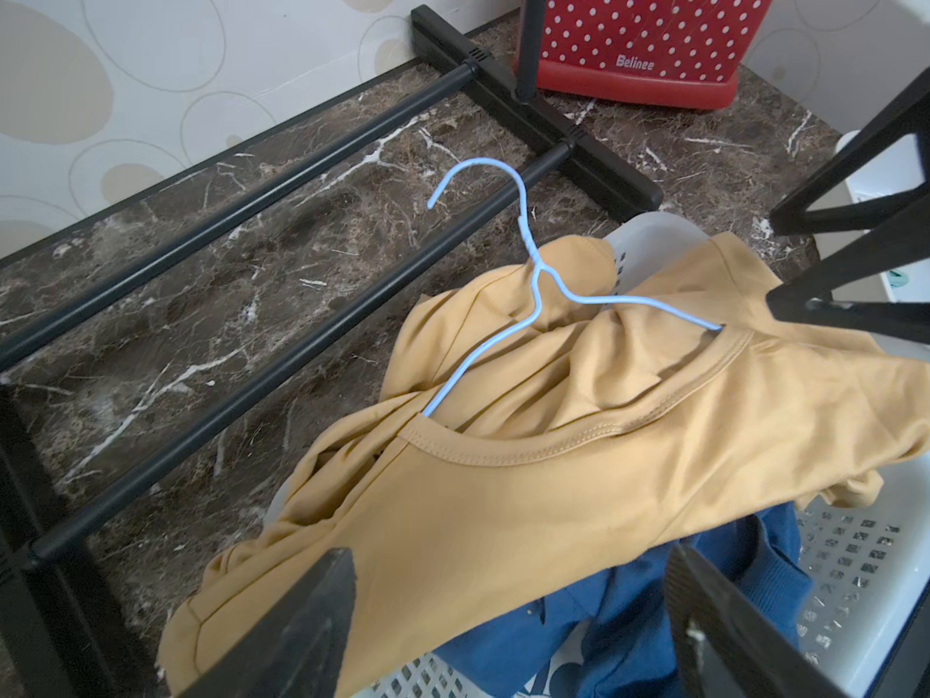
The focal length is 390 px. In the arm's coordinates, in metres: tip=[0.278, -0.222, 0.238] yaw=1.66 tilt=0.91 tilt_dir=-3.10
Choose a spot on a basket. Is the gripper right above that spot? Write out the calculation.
Basket: at (872, 551)
Going straight down, the gripper lands at: (499, 559)
Error right in the picture ~ 0.230 m
Error up in the picture ~ 0.001 m
Picture right, in the arm's axes = (cos(yaw), sin(yaw)) = (cos(1.66), sin(1.66)) = (-0.089, 0.996)
Picture up, in the arm's axes = (-sin(yaw), cos(yaw)) = (-0.996, -0.089)
Move = error right * picture right + error up * picture up = 0.230 * (-0.089, 0.996) + 0.001 * (-0.996, -0.089) = (-0.021, 0.229) m
Target = tip + move = (0.278, -0.222) + (-0.021, 0.229) = (0.257, 0.007) m
Distance to move = sqrt((-0.021)**2 + 0.229**2) = 0.230 m
Lined up (within 0.02 m)? 0.230 >= 0.02, so no
